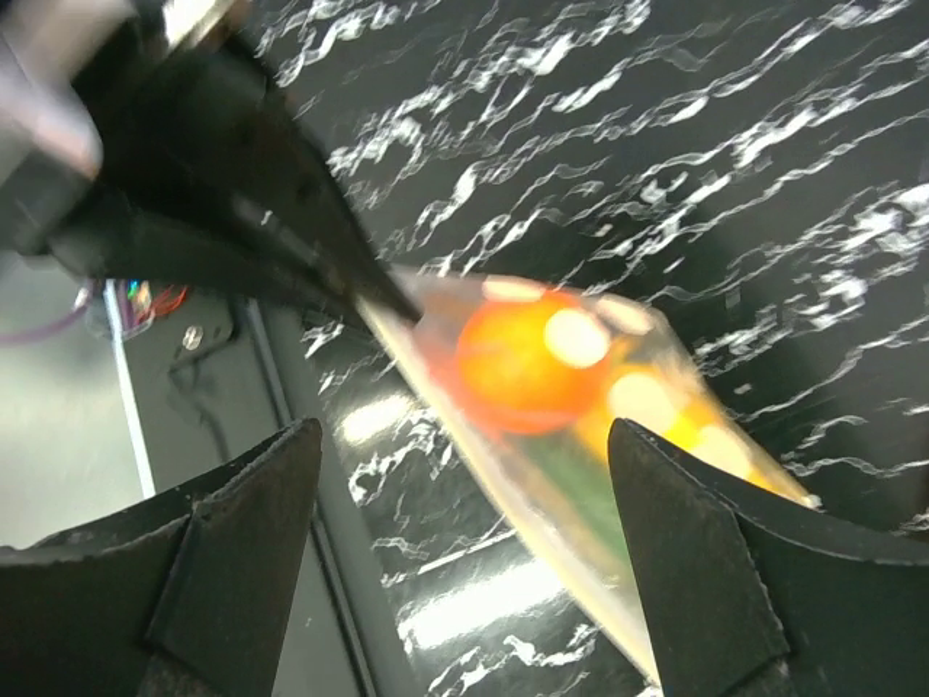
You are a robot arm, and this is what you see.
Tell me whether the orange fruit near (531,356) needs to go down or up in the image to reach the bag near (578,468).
down
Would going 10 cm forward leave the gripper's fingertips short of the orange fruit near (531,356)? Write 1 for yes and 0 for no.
0
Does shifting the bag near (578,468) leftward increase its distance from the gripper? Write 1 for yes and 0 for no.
0
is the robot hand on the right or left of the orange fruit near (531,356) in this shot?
left
